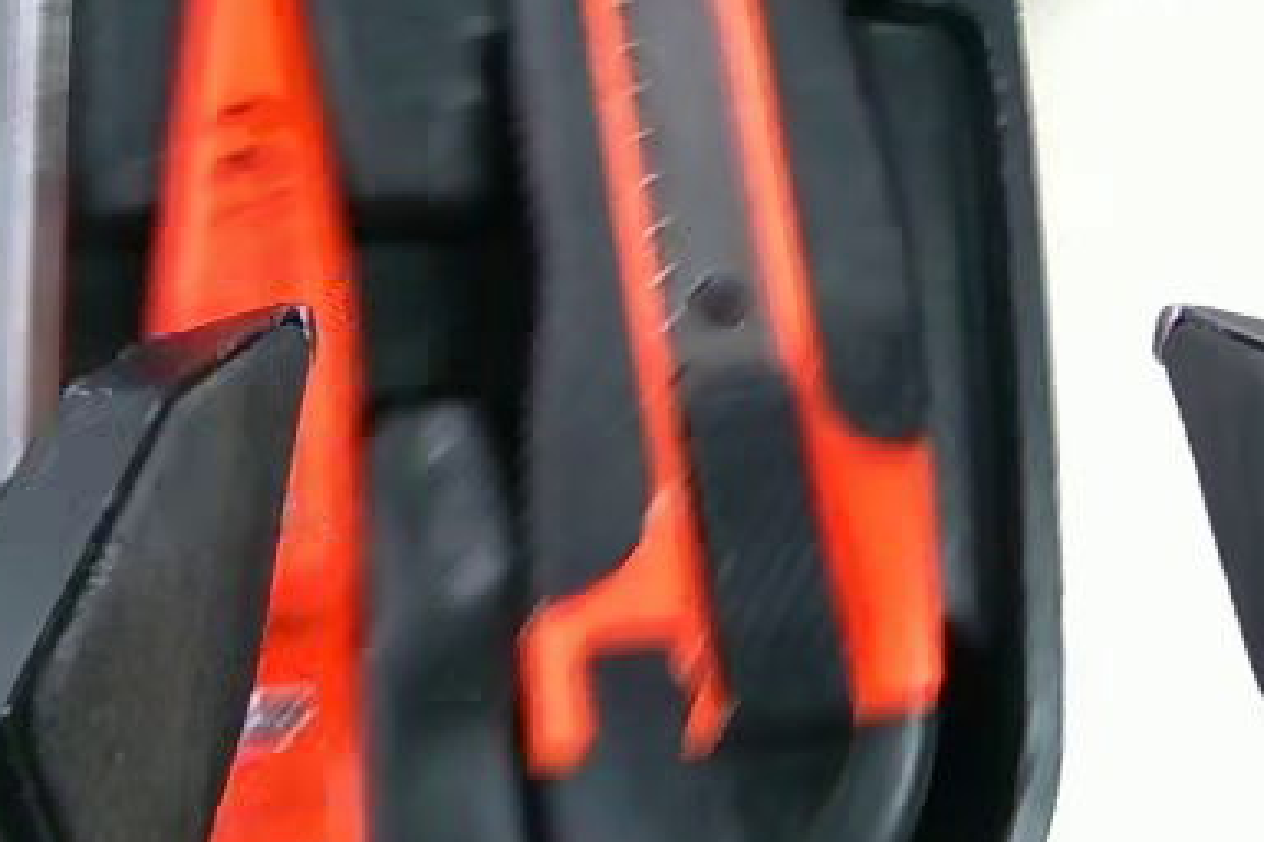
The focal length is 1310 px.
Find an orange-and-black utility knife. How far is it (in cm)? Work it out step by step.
Position in the image: (729, 511)
Endpoints: (537, 225), (896, 210)
Size in the image = sqrt((896 - 537)^2 + (225 - 210)^2) = 359 px
True size ≈ 3.5 cm
Distance from the camera = focal length * true size / size in the image = 1310 * 3.5 / 359 = 12.8 cm
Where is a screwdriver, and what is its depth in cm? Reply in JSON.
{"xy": [255, 231], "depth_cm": 12.1}
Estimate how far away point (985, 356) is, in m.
0.13
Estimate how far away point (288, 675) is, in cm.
11.5
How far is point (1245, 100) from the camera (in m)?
0.17
